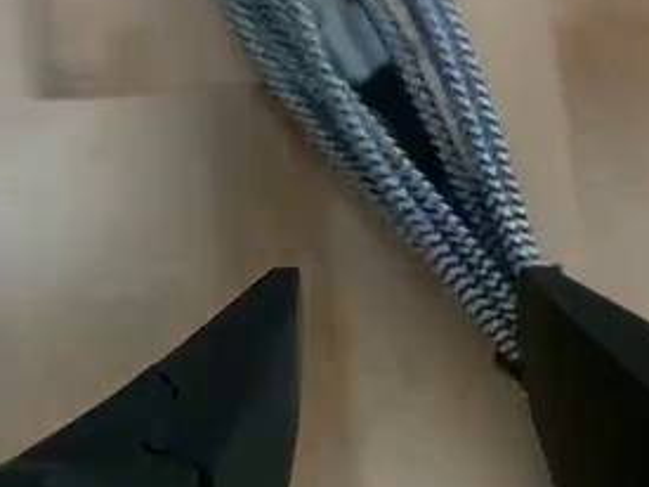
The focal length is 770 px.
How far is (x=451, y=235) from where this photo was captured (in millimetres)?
118

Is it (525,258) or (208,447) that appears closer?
(208,447)

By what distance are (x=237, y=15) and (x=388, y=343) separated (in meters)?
0.059

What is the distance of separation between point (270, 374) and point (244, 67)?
0.196 ft

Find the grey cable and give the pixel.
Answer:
[371, 112]

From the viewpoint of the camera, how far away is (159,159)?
0.121 meters

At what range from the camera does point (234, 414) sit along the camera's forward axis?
0.225 feet

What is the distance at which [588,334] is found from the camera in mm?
88

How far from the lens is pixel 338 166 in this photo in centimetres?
12.2

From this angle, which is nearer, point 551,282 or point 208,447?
point 208,447

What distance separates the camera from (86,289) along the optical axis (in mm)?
119

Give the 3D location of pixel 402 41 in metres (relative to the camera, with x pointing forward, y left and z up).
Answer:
(0.118, -0.012, 0.031)

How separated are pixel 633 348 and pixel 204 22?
8.0 centimetres

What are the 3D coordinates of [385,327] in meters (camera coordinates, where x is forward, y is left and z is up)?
(0.129, -0.010, -0.014)

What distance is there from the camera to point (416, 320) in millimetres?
130

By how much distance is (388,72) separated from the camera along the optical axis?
11.8 cm

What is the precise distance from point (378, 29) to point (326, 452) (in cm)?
6.8

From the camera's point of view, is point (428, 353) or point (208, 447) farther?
point (428, 353)
